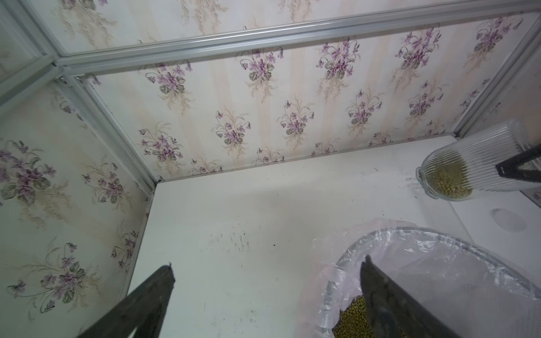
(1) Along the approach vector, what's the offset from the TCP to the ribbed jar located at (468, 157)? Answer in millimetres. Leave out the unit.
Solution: 181
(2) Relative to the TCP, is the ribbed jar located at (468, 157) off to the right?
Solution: yes
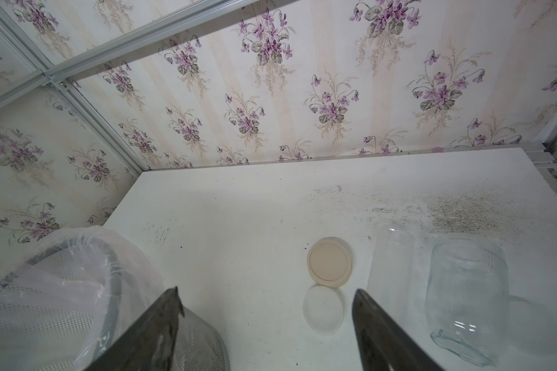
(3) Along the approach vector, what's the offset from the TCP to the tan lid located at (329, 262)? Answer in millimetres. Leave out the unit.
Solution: 235
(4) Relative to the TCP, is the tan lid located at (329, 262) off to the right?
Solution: yes
